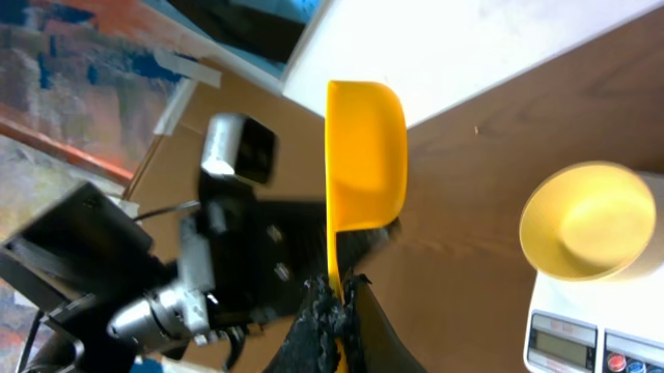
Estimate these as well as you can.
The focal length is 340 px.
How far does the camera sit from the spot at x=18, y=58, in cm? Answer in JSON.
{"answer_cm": 84.0}
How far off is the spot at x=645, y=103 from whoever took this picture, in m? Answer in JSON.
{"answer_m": 0.389}
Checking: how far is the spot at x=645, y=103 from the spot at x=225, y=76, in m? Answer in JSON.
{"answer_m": 0.951}
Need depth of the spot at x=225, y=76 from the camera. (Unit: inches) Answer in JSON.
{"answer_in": 39.8}
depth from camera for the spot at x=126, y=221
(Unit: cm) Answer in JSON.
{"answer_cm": 21.2}
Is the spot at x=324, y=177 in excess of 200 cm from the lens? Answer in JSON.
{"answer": false}
